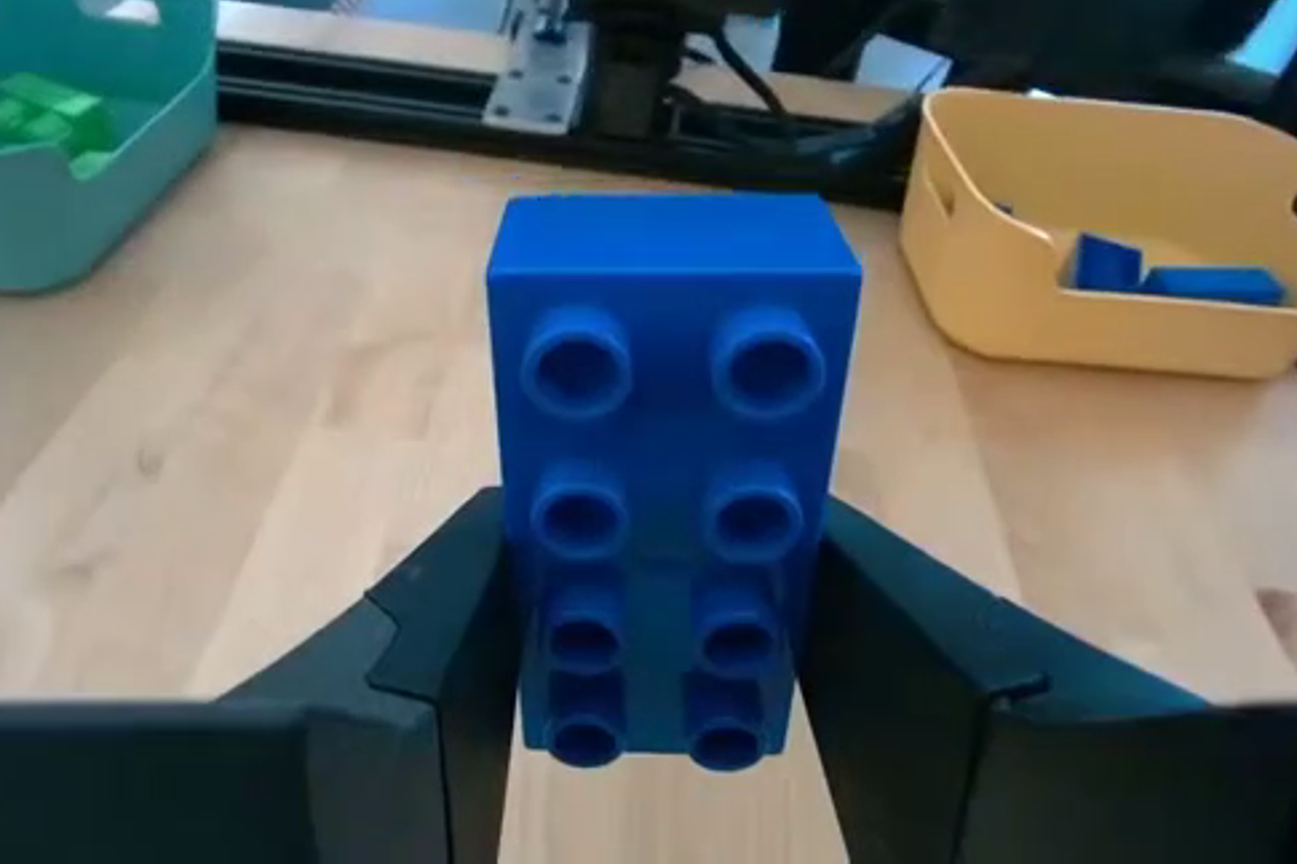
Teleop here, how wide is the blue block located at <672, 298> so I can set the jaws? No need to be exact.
around 3 centimetres
